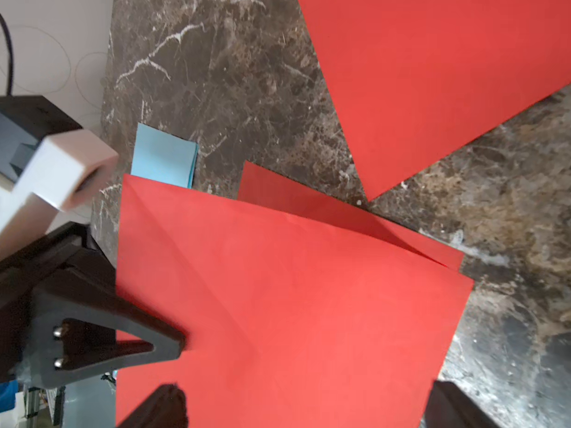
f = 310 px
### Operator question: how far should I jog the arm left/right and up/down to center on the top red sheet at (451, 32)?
Roughly 7.2cm to the right and 9.7cm up.

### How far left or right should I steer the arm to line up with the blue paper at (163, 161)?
17.9cm to the left, roughly.

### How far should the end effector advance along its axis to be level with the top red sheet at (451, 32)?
11.8cm from the fingertips.

